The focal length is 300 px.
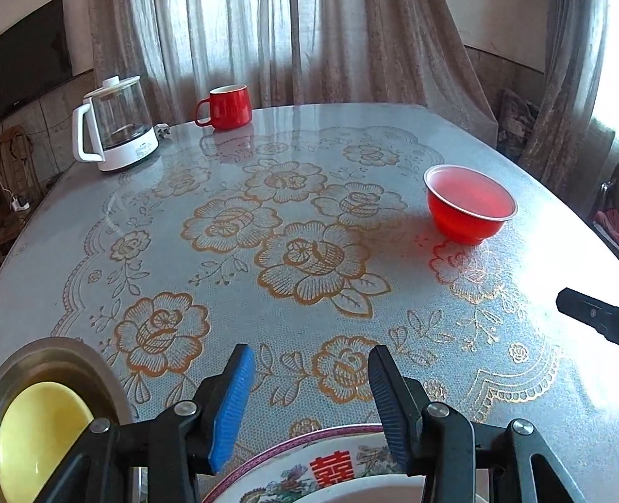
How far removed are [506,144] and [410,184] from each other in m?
2.318

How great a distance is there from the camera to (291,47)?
1.414 metres

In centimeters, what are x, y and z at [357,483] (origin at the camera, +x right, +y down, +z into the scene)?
(2.3, 11.1, 11.1)

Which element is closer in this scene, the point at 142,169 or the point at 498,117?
the point at 142,169

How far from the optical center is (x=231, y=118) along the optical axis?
56.0 cm

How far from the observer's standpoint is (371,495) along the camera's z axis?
0.360ft

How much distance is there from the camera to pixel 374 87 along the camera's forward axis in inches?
60.21

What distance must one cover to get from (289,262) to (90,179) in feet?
1.589

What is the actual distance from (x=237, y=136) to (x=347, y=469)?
560 millimetres

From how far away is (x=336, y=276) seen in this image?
269 mm

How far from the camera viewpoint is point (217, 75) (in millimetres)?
1417

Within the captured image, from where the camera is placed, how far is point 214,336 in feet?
0.727

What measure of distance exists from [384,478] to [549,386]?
178mm

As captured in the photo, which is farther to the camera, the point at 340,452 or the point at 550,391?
the point at 550,391

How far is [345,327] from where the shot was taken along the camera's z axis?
0.747 feet

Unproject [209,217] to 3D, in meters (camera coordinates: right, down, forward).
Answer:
(-0.118, -0.041, 0.341)

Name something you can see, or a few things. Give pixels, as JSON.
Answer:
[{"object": "yellow plastic bowl", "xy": [37, 443]}]

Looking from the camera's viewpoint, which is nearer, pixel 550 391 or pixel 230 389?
pixel 230 389
